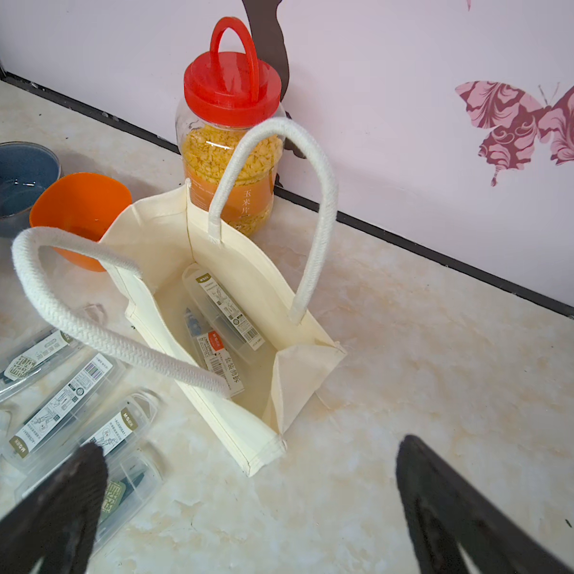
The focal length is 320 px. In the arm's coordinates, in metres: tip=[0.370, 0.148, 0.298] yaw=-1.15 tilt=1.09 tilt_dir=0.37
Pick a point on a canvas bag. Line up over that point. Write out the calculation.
Canvas bag: at (165, 234)
Where the gripper would land: (227, 505)
Offset right in the picture ≈ -0.086 m
Offset up in the picture ≈ 0.230 m
Picture right, in the arm's axes = (cos(yaw), sin(yaw)) = (cos(-1.15), sin(-1.15)) = (0.408, -0.913)
Picture up, in the arm's axes = (-sin(yaw), cos(yaw)) = (0.913, 0.408)
Move = offset right · picture right + offset up · picture up = -0.086 · (0.408, -0.913) + 0.230 · (0.913, 0.408) = (0.175, 0.172) m
New position = tip + move = (0.370, 0.148) + (0.175, 0.172) = (0.545, 0.320) m
Distance to move = √(0.175² + 0.172²) = 0.245 m
Already lined up (within 0.02 m)? 0.245 ≥ 0.02, so no
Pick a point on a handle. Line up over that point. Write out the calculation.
Handle: at (302, 138)
Where the gripper would land: (227, 505)
Offset right in the picture ≈ 0.030 m
Offset up in the picture ≈ 0.167 m
Picture right, in the arm's axes = (cos(yaw), sin(yaw)) = (cos(-1.15), sin(-1.15)) = (0.408, -0.913)
Picture up, in the arm's axes = (-sin(yaw), cos(yaw)) = (0.913, 0.408)
Move = offset right · picture right + offset up · picture up = 0.030 · (0.408, -0.913) + 0.167 · (0.913, 0.408) = (0.165, 0.041) m
New position = tip + move = (0.370, 0.148) + (0.165, 0.041) = (0.535, 0.189) m
Distance to move = √(0.165² + 0.041²) = 0.170 m
Already lined up (within 0.02 m)? 0.170 ≥ 0.02, so no
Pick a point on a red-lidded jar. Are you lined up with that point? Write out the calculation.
Red-lidded jar: at (232, 86)
Where the gripper would land: (227, 505)
Offset right in the picture ≈ -0.018 m
Offset up in the picture ≈ 0.336 m
Picture right, in the arm's axes = (cos(yaw), sin(yaw)) = (cos(-1.15), sin(-1.15)) = (0.408, -0.913)
Picture up, in the arm's axes = (-sin(yaw), cos(yaw)) = (0.913, 0.408)
Move = offset right · picture right + offset up · picture up = -0.018 · (0.408, -0.913) + 0.336 · (0.913, 0.408) = (0.299, 0.154) m
New position = tip + move = (0.370, 0.148) + (0.299, 0.154) = (0.669, 0.302) m
Distance to move = √(0.299² + 0.154²) = 0.336 m
Lined up (within 0.02 m)? 0.336 ≥ 0.02, so no
